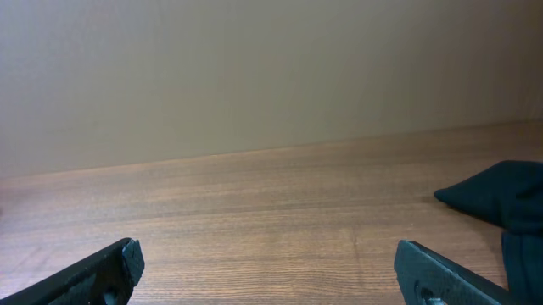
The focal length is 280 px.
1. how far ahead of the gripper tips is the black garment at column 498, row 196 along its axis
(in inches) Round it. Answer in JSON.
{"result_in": 8}
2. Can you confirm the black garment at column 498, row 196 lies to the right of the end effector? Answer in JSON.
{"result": true}
